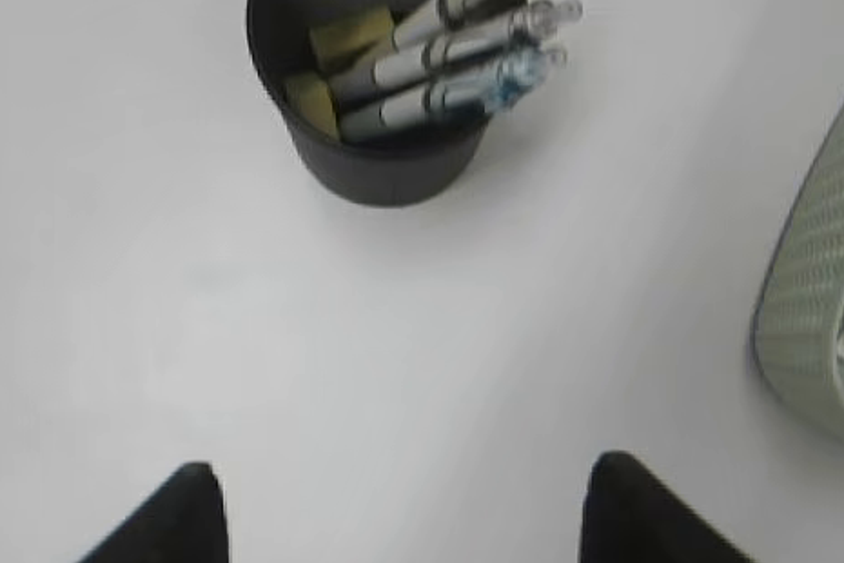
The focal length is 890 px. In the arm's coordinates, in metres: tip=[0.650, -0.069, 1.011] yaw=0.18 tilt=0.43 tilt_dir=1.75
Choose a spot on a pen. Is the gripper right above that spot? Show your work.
Pen: at (534, 20)
Spot straight below the gripper: (399, 404)
Gap right in the picture ≈ 0.037 m
Gap up in the picture ≈ 0.112 m
Picture right, in the arm's axes = (cos(yaw), sin(yaw)) = (cos(0.18), sin(0.18)) = (0.984, 0.179)
Picture up, in the arm's axes = (-sin(yaw), cos(yaw)) = (-0.179, 0.984)
Move = gap right · picture right + gap up · picture up = 0.037 · (0.984, 0.179) + 0.112 · (-0.179, 0.984) = (0.016, 0.117) m
Target = tip + move = (0.650, -0.069) + (0.016, 0.117) = (0.666, 0.048) m
Distance to move = √(0.016² + 0.117²) = 0.118 m
Lined up (within 0.02 m)? 0.118 ≥ 0.02, so no
